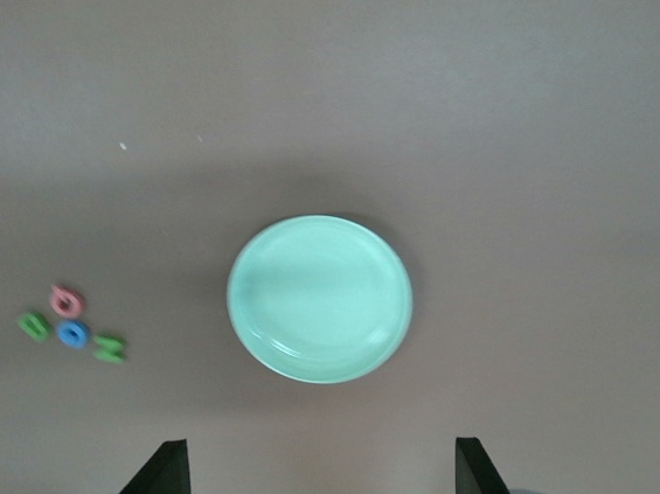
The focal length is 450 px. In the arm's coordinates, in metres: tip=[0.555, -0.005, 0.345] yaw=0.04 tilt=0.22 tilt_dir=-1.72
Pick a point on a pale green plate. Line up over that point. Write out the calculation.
Pale green plate: at (320, 297)
Spot straight below the gripper: (351, 235)
Gap right in the image ≈ -0.036 m
Gap up in the image ≈ -0.074 m
Image right, in the arm's axes = (cos(yaw), sin(yaw)) = (cos(0.04), sin(0.04)) = (0.999, 0.040)
Image up, in the arm's axes = (-sin(yaw), cos(yaw)) = (-0.040, 0.999)
Move = gap right * image right + gap up * image up = -0.036 * (0.999, 0.040) + (-0.074) * (-0.040, 0.999) = (-0.033, -0.075) m
Target = tip + move = (0.555, -0.005) + (-0.033, -0.075) = (0.522, -0.080) m
Distance to move = sqrt((-0.033)^2 + (-0.075)^2) = 0.082 m
Already lined up (within 0.02 m)? 0.082 >= 0.02, so no
